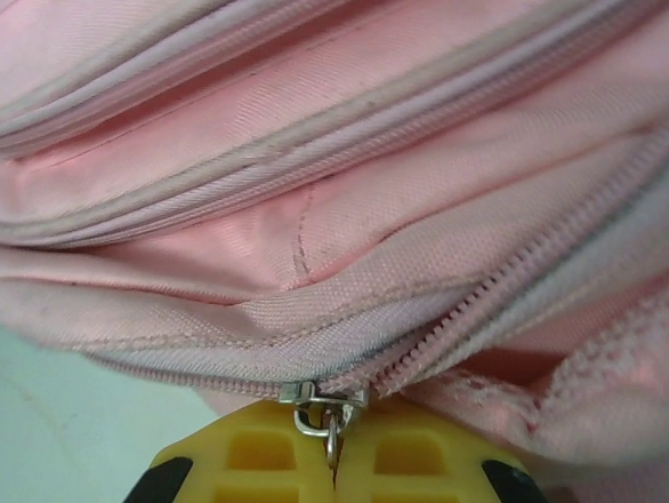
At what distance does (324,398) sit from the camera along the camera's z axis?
75 mm

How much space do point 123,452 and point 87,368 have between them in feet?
0.154

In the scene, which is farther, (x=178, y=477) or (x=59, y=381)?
(x=59, y=381)

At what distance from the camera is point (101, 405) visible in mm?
188

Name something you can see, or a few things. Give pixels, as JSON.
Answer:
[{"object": "bag", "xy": [309, 146]}]

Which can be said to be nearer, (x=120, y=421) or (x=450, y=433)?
(x=450, y=433)

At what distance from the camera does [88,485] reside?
17.7cm

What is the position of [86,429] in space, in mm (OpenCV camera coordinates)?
(-105, 75, 188)

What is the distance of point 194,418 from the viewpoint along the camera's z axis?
0.531ft

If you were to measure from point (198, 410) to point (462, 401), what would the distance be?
0.114 meters

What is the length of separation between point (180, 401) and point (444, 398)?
12.0 cm

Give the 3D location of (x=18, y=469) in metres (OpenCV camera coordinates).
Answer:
(-0.143, 0.099, 0.200)

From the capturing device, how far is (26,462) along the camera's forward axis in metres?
0.199

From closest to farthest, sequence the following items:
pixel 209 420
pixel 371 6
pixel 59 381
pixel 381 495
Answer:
pixel 381 495
pixel 371 6
pixel 209 420
pixel 59 381

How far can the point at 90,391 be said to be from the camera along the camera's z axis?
0.637 feet

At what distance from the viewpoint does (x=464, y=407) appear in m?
0.080

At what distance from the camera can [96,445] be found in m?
0.182

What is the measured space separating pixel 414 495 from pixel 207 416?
0.389ft
